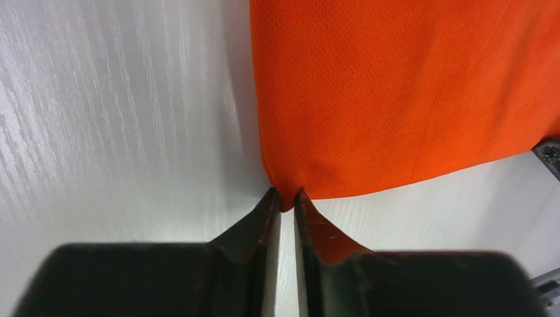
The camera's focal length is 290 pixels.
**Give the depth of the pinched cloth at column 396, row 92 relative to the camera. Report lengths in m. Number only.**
0.139

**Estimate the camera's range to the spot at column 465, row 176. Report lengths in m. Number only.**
0.213

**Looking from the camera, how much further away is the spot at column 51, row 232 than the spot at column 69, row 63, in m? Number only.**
0.023

